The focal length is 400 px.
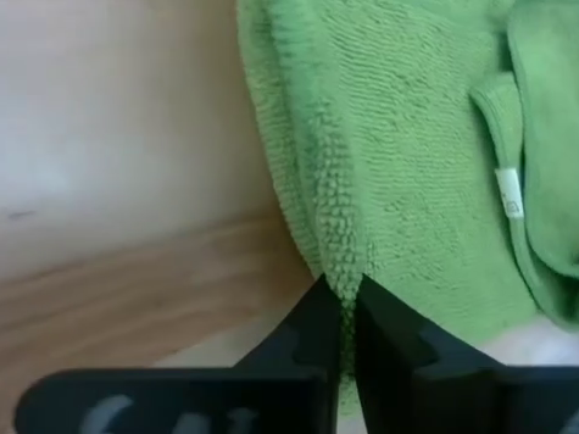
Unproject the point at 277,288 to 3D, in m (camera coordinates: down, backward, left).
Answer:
(0.021, -0.116, 0.003)

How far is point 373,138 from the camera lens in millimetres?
132

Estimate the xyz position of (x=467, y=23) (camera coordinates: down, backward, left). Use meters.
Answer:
(-0.081, -0.163, -0.075)

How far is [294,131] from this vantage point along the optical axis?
0.109 m

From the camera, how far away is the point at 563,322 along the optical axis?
175mm

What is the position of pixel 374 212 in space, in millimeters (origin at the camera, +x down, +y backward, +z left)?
(-1, -128, -28)

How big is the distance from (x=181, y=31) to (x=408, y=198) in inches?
3.54

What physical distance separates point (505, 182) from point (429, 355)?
0.133 metres

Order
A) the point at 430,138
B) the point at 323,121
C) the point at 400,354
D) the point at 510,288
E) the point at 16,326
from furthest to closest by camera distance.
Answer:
the point at 510,288, the point at 430,138, the point at 323,121, the point at 16,326, the point at 400,354

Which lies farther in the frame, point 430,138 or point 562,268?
point 562,268

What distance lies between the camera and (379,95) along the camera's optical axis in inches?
5.28

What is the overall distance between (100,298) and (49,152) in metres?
0.034

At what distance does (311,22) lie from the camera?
11.6 centimetres

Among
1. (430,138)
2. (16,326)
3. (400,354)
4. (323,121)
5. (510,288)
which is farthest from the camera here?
(510,288)

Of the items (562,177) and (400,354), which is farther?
(562,177)

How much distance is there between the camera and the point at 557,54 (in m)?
0.187

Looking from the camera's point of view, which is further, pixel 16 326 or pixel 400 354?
pixel 16 326

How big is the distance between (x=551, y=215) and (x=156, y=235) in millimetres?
177

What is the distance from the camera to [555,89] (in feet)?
0.606

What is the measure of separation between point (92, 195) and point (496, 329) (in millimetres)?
159

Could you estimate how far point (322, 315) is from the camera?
77 millimetres

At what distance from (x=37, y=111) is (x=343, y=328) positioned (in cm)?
8.2

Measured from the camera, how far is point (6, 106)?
0.280 feet
